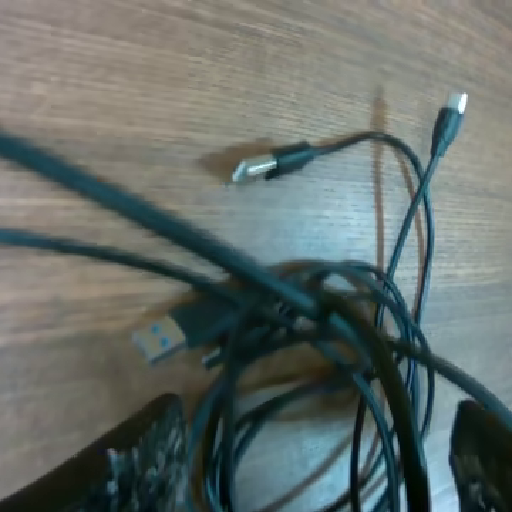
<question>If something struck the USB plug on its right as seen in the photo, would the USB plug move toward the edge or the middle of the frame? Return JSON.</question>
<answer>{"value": "the edge"}</answer>
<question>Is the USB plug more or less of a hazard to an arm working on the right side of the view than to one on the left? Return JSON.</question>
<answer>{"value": "less"}</answer>
